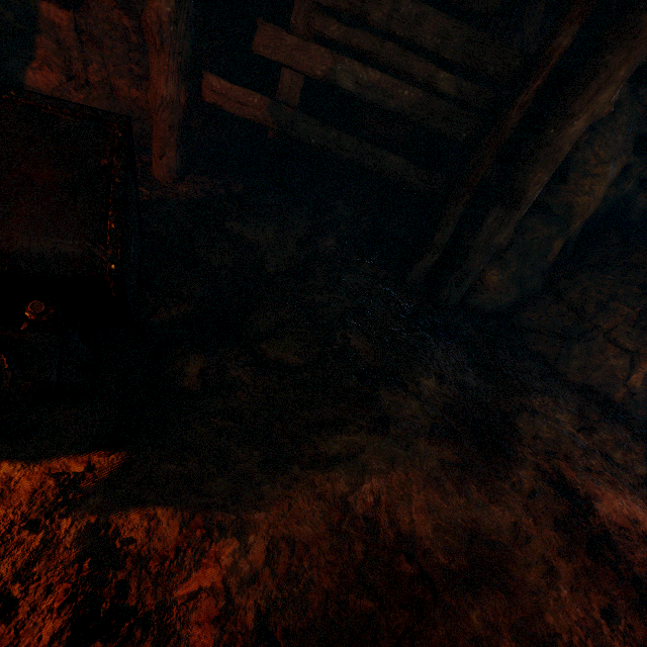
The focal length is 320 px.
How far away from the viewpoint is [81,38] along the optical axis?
342 cm

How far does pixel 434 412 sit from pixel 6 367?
2367mm

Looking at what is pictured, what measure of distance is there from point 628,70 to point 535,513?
125 inches

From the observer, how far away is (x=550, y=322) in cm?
378

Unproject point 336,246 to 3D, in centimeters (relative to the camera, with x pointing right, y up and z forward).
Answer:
(15, 94, 393)

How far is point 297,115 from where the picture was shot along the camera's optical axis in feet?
10.3

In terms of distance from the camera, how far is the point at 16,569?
1219mm

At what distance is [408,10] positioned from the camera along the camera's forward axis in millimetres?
2561

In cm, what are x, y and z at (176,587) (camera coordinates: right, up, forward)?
(-60, -107, 131)

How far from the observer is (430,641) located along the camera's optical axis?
149cm

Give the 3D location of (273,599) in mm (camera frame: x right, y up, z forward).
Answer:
(-215, -1188, 1390)

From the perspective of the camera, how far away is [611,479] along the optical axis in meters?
2.60

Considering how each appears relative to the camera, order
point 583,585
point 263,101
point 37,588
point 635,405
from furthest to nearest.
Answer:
point 635,405
point 263,101
point 583,585
point 37,588

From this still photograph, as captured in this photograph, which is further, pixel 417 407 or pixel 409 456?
pixel 417 407

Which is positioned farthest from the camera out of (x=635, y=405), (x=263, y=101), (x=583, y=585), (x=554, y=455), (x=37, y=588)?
(x=635, y=405)

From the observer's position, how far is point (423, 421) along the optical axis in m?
2.29

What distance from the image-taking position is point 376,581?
5.13 ft

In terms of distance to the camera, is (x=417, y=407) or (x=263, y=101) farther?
(x=263, y=101)

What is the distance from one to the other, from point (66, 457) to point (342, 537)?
1.38 metres

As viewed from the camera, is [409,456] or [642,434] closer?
[409,456]

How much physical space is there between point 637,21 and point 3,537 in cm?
448

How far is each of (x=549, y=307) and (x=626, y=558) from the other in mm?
2563

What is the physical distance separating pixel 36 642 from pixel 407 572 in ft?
4.96
